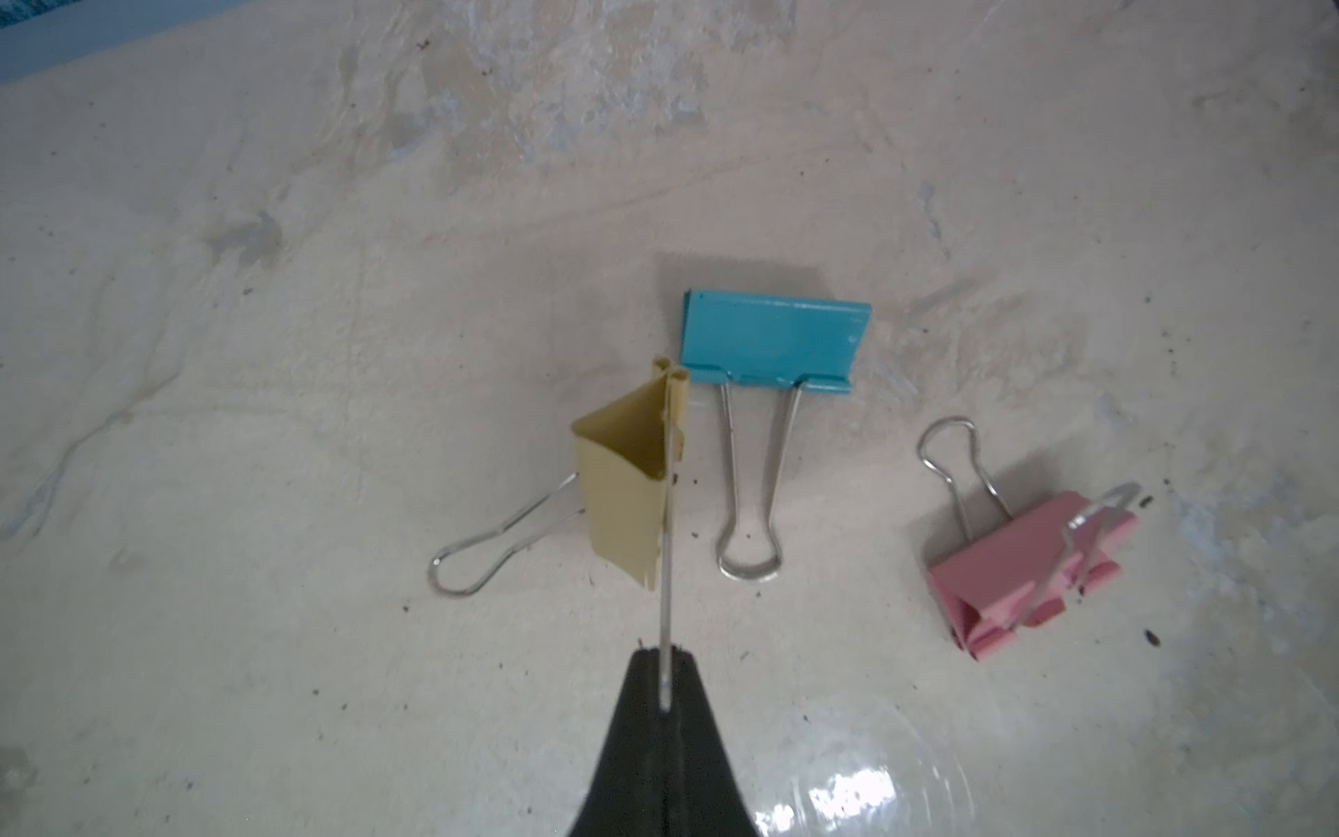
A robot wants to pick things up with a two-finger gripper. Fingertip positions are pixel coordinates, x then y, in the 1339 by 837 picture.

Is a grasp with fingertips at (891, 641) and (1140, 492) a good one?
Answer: Yes

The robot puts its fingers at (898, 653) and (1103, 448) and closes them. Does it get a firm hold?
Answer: Yes

